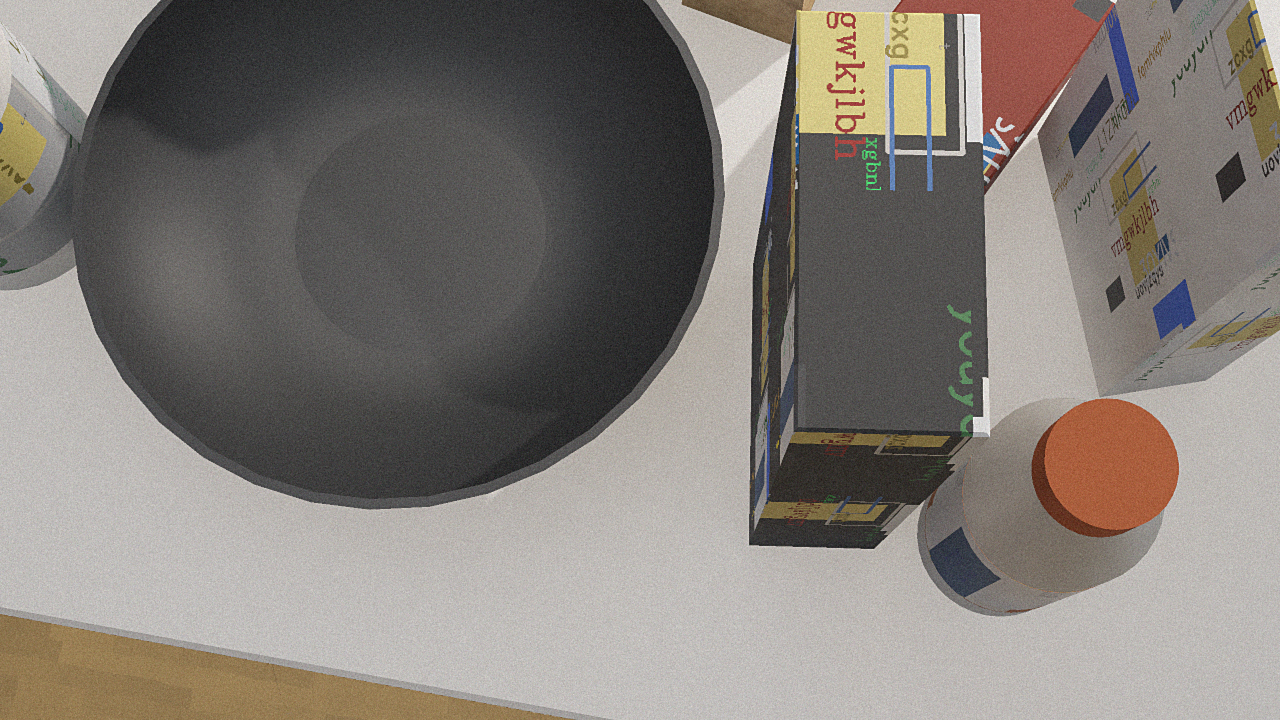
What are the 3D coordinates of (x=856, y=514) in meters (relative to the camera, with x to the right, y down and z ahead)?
(0.056, 0.040, 0.397)

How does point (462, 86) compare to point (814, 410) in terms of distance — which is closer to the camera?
point (814, 410)

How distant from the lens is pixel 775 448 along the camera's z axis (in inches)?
13.76

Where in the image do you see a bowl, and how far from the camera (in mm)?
(396, 233), 488 mm

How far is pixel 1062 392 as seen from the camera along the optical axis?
47.5cm

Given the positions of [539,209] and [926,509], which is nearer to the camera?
[926,509]

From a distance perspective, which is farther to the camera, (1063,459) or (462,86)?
(462,86)

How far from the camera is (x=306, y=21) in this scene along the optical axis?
0.489m

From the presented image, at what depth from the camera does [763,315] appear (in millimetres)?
416

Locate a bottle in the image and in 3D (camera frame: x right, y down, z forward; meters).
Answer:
(1049,505), at (0.094, 0.033, 0.349)

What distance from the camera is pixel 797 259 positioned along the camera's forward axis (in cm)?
30.4

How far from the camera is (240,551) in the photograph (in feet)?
1.536

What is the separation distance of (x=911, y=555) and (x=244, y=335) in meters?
0.216

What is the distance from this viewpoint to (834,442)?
0.305 metres

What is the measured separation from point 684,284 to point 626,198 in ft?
0.154

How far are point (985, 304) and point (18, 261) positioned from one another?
31.0 centimetres

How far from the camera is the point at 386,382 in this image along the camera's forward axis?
18.71 inches

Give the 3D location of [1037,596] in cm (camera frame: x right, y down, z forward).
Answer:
(10.4, 6.2, 39.9)

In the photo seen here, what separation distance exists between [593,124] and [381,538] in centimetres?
14.6
